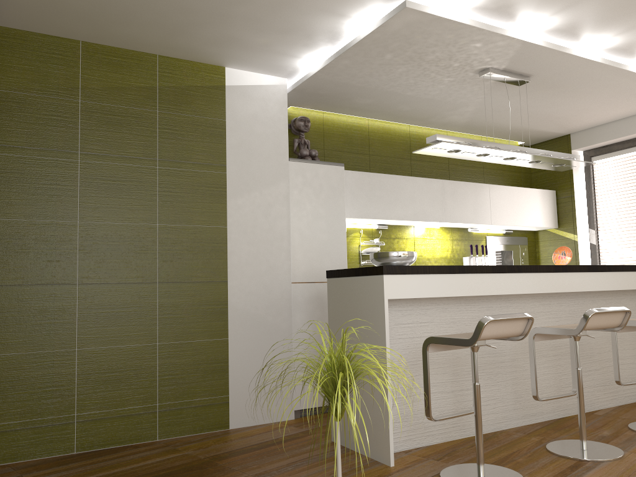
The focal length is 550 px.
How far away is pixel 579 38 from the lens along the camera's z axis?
13.0 ft

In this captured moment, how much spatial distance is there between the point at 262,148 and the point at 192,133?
0.57m

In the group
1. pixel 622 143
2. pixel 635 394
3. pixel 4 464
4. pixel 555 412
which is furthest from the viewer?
pixel 622 143

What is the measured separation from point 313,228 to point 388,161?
1.46 metres

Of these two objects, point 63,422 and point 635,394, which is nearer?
point 63,422

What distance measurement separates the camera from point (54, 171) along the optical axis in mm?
3630

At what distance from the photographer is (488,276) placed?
361 cm

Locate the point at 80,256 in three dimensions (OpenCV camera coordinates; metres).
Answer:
(-1.58, 0.12, 3.66)

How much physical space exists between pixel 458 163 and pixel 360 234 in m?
1.55

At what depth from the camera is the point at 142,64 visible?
3978mm

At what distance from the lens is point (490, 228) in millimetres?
6169

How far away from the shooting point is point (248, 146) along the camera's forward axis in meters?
4.33

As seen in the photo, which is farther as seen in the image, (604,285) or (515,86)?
(515,86)

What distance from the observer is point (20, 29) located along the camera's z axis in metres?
3.61

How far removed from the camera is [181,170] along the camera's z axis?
4.05 metres

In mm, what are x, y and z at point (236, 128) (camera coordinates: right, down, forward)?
(-637, -855, 4296)

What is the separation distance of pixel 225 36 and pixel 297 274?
186 centimetres

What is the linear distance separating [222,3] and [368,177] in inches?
85.5

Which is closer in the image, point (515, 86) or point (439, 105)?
point (515, 86)

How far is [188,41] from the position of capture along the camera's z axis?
3.85 meters

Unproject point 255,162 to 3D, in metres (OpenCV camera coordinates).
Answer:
(-0.49, -0.60, 4.35)

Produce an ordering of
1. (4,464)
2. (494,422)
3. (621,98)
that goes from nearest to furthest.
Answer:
(4,464) < (494,422) < (621,98)

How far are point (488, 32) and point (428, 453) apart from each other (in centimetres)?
272
